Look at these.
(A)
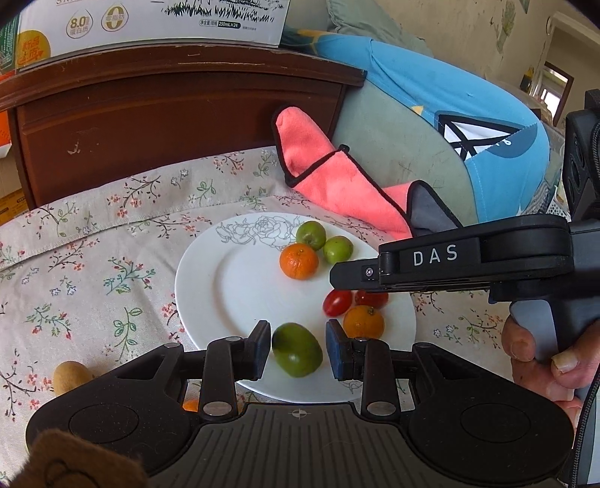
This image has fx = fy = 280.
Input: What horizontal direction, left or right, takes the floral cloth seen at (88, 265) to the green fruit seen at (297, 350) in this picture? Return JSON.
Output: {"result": "right"}
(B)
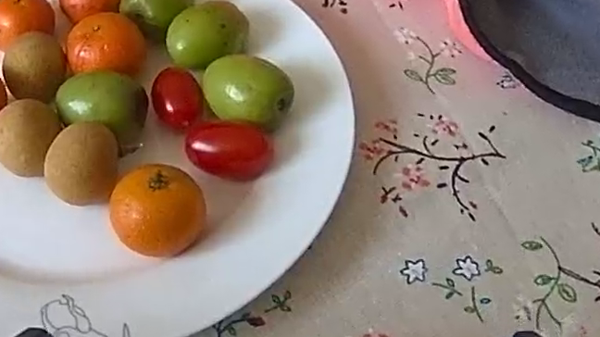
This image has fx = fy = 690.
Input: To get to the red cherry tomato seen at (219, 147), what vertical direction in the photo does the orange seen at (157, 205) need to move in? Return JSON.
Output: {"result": "up"}
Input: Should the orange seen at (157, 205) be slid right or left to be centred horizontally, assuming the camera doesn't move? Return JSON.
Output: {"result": "right"}
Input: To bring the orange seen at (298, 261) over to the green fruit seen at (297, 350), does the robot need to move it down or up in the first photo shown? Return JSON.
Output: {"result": "down"}
